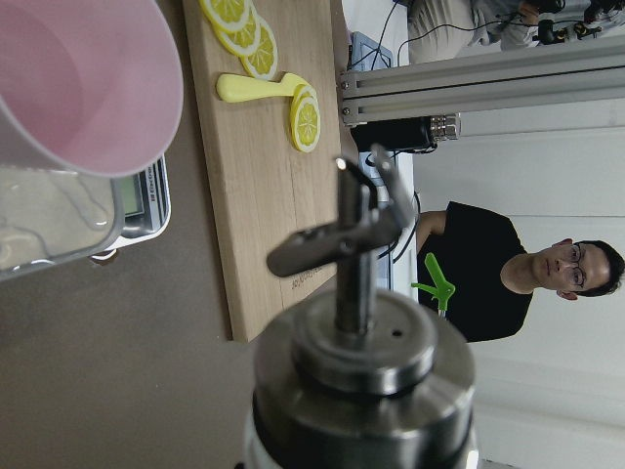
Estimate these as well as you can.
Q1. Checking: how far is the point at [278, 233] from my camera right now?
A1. 17.6 inches

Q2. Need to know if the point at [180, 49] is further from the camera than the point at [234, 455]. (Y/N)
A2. N

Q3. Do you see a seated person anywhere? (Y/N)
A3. Y

